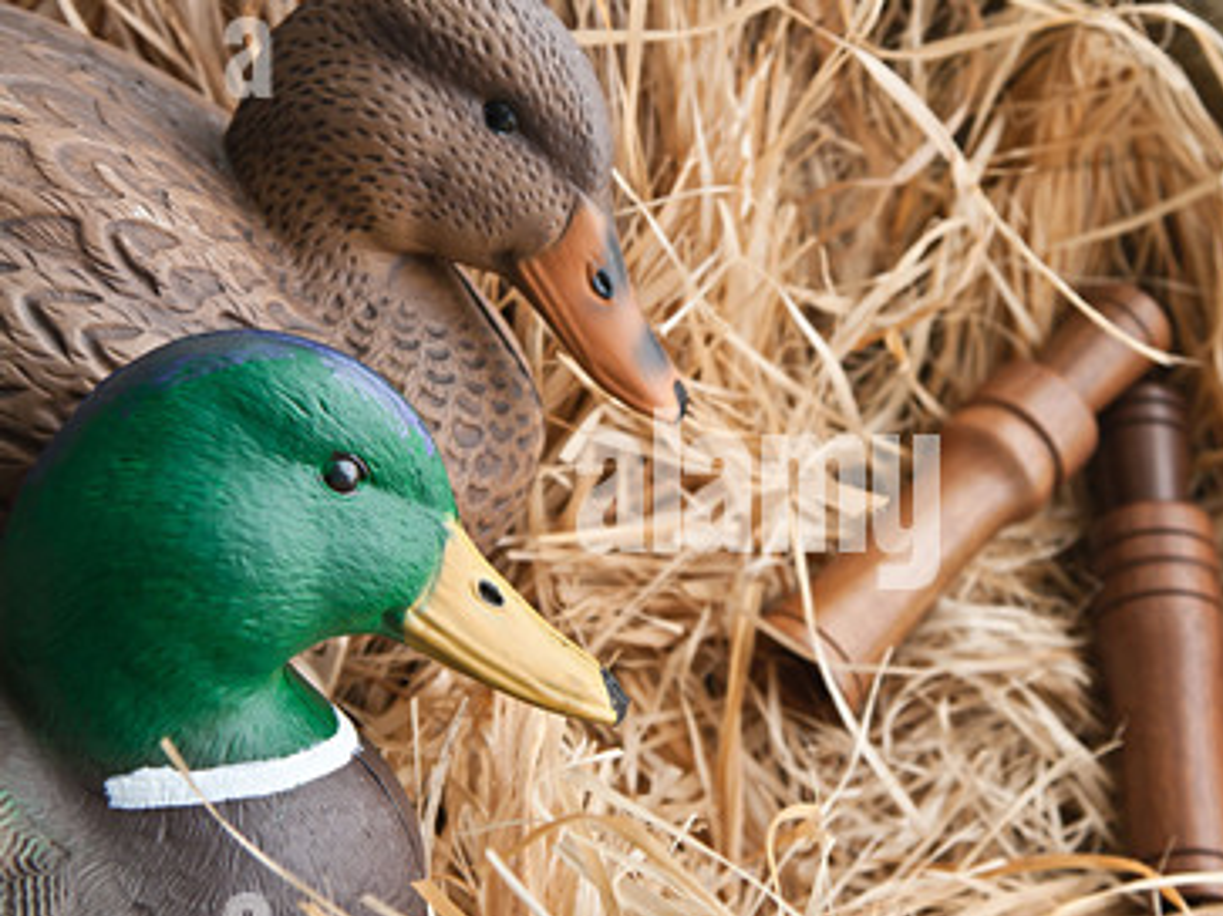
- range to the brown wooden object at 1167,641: 0.563 meters
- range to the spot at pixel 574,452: 0.525 meters
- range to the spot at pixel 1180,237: 0.622 meters
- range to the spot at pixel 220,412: 0.379 meters
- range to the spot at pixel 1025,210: 0.611 meters
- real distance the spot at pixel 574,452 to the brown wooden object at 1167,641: 0.157 meters
